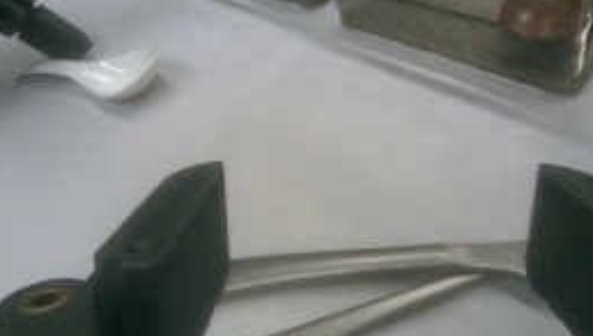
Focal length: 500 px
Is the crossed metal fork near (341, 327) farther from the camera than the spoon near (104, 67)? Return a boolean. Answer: false
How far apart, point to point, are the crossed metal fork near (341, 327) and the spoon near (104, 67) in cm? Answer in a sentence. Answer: The crossed metal fork near (341, 327) and the spoon near (104, 67) are 23.3 cm apart.
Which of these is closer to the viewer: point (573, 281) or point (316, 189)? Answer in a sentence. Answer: Comparing point (573, 281) and point (316, 189), the smaller distance from the camera belongs to point (573, 281).
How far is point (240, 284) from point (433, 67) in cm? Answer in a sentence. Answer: A string stretched from point (240, 284) to point (433, 67) would measure 15.3 cm.
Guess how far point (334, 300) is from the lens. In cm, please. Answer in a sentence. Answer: The distance between the lens and point (334, 300) is 19.5 cm.
